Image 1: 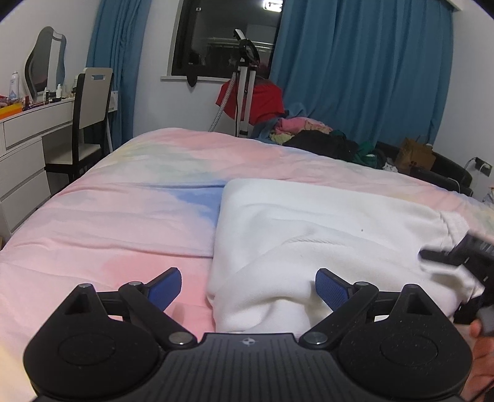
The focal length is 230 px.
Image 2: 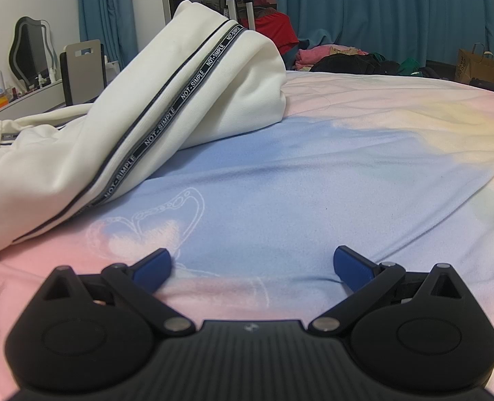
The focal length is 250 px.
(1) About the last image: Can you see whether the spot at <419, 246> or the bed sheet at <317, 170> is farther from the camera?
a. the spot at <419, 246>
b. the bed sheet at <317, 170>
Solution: b
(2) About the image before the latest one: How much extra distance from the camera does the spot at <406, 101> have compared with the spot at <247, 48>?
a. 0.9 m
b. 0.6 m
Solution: b
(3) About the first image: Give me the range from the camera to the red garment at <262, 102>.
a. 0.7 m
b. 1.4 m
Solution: b
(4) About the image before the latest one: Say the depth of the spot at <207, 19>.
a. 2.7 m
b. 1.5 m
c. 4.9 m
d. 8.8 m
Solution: b
